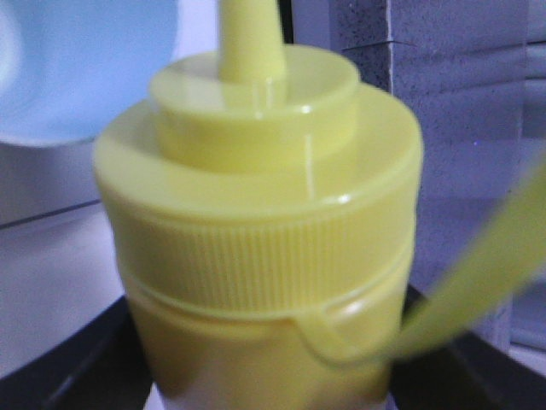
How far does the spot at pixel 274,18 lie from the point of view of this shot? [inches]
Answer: ~2.8 inches
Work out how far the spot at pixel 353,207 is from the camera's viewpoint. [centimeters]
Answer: ~6.3 centimeters
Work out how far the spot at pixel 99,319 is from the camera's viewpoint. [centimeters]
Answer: ~8.8 centimeters
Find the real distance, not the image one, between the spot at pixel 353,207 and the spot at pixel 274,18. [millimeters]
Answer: ~35 millimeters
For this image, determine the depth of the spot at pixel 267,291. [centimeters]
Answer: ~6.5 centimeters
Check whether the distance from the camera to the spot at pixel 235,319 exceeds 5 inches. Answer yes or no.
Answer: No
